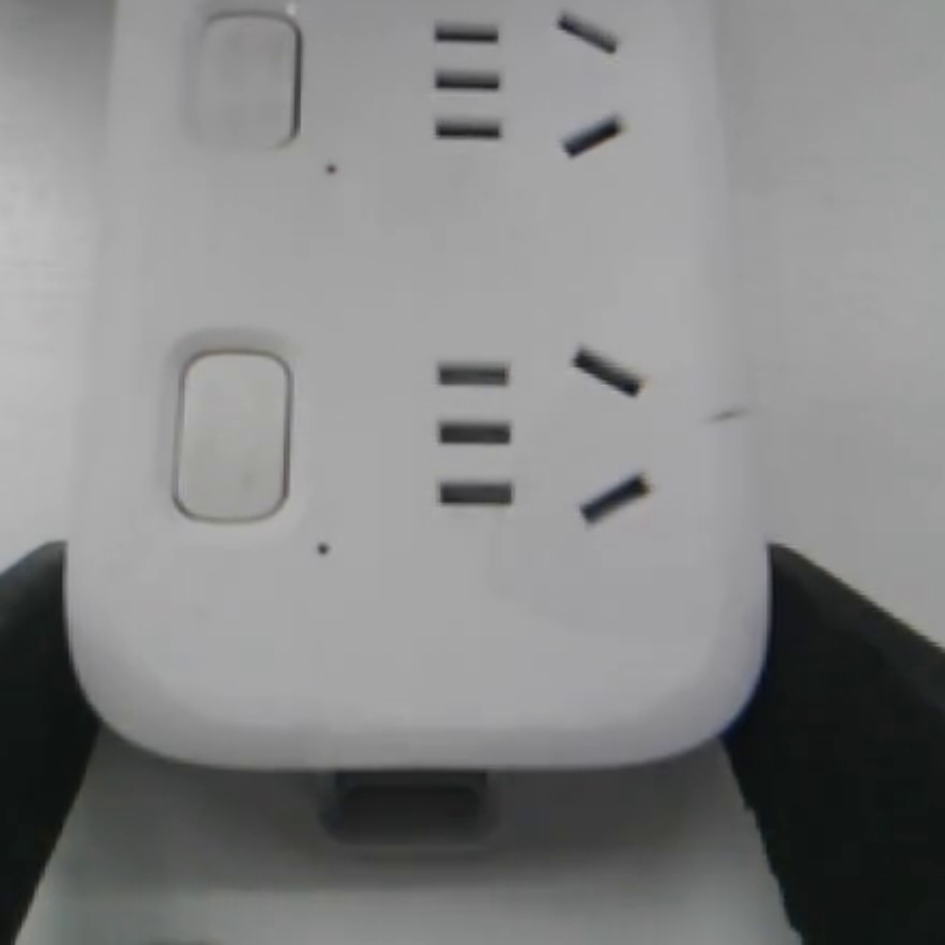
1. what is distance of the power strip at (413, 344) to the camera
111 millimeters
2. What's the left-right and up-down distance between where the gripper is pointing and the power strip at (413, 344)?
Left by 1 millimeter / up by 36 millimeters
